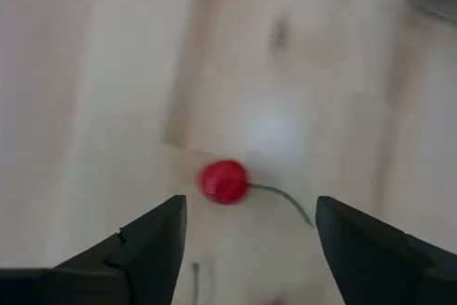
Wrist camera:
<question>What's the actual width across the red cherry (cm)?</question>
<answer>2.4 cm</answer>
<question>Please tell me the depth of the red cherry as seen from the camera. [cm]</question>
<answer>13.7 cm</answer>
